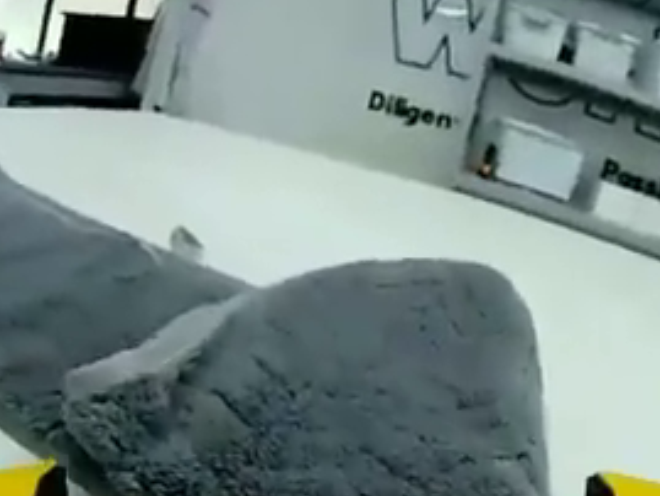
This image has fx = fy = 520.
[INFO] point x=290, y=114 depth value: 2.80 m
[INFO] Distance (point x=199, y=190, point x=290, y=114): 2.38 m
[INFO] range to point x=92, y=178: 0.46 m
